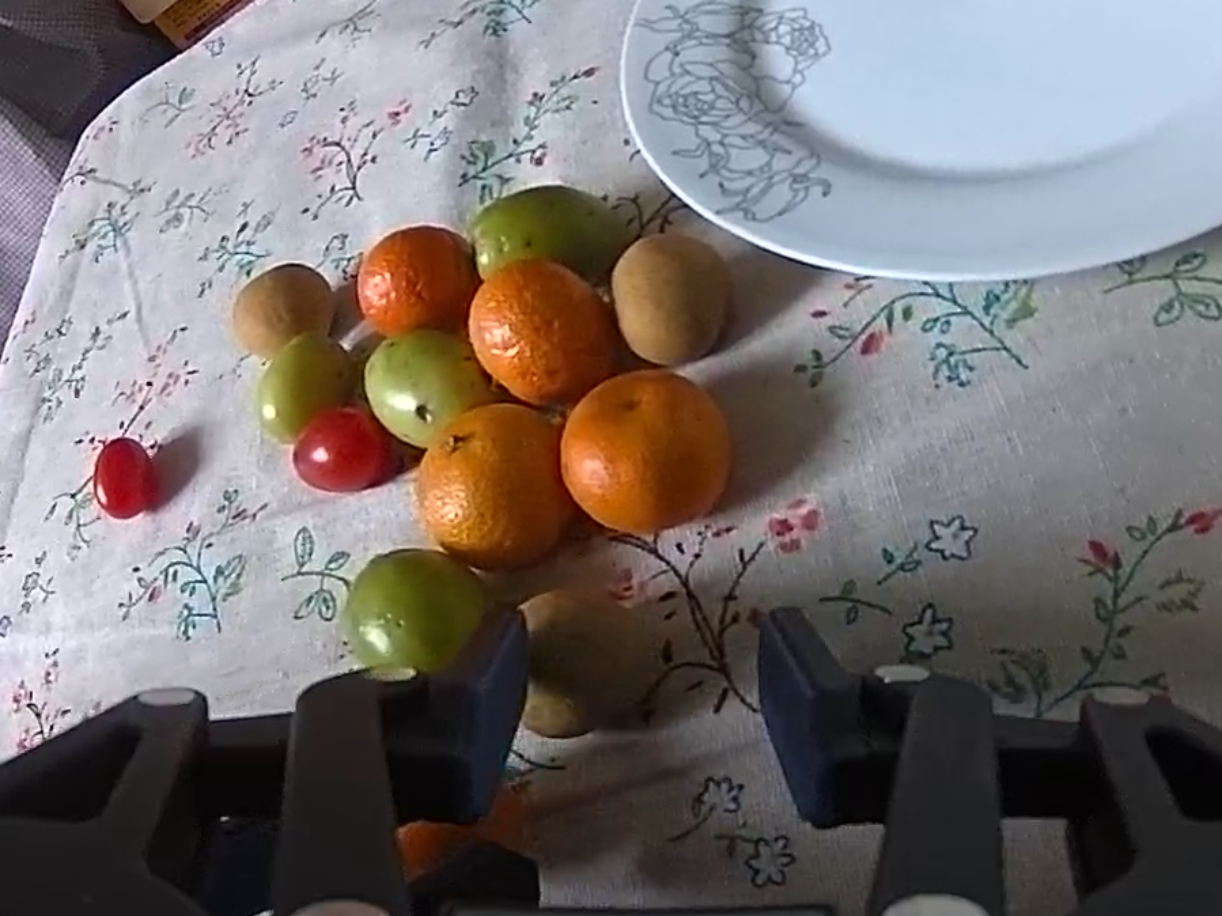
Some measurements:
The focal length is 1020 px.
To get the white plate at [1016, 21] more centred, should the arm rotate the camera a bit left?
no
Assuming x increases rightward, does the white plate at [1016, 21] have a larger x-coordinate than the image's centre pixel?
yes
